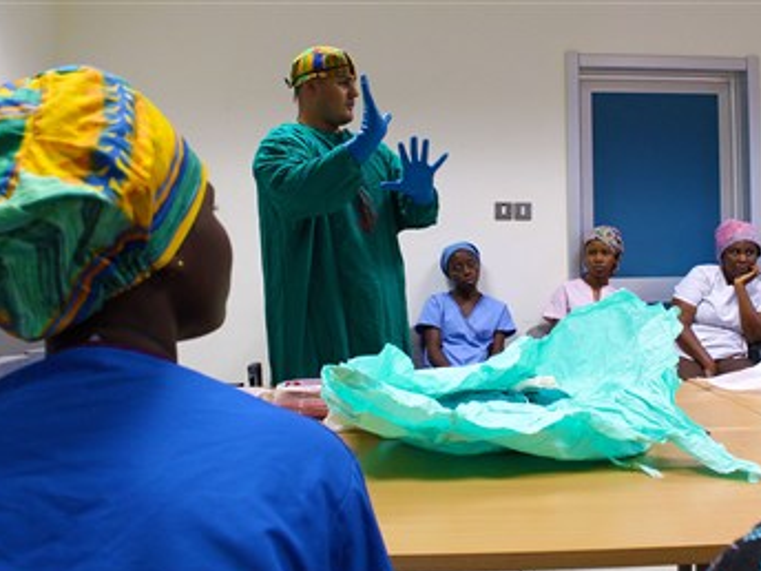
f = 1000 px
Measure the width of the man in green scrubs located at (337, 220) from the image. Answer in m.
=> ~0.472 m
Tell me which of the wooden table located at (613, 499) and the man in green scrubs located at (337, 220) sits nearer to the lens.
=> the wooden table
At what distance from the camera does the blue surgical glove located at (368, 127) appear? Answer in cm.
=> ~264.6 cm
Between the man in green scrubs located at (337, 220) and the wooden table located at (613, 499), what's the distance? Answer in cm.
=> ~132.0 cm
